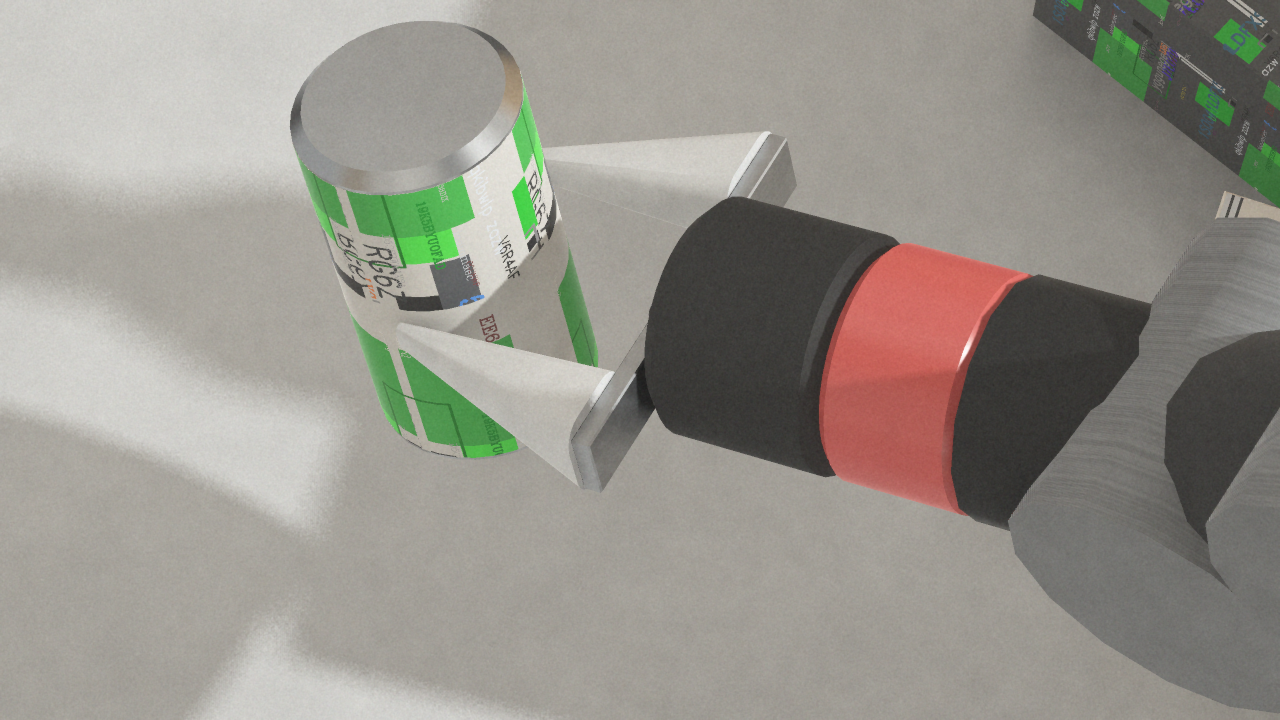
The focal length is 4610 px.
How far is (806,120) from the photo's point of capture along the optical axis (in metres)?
1.597

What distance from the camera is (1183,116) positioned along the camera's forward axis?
1.586 m

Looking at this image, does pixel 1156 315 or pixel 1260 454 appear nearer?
pixel 1260 454

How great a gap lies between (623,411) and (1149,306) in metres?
0.147

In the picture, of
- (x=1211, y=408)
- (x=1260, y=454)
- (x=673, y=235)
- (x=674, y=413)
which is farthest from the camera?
(x=673, y=235)

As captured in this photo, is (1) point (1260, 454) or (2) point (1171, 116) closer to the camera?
(1) point (1260, 454)

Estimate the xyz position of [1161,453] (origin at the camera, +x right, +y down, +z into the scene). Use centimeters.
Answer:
(13.2, 2.4, 117.1)

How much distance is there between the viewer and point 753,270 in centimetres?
124.5

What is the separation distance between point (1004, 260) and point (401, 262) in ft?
1.167

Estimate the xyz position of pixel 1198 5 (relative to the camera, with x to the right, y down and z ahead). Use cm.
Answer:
(18.5, -11.8, 153.1)

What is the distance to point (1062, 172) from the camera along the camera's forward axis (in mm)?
1591

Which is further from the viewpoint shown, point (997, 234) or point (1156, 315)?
point (997, 234)

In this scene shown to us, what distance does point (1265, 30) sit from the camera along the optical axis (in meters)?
1.528

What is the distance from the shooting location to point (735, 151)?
1.305m

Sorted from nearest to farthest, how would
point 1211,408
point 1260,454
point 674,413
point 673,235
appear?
point 1260,454 → point 1211,408 → point 674,413 → point 673,235

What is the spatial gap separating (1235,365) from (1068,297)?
8.5cm

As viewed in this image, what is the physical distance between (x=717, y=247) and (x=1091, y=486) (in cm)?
13.8

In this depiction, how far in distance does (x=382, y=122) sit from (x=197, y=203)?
32.5 centimetres

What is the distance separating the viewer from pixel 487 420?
1.327 m

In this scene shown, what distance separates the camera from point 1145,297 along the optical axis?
61.94 inches

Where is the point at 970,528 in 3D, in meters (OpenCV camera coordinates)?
(0.110, 0.056, 1.541)

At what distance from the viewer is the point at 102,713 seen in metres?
1.513

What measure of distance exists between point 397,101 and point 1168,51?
377 millimetres
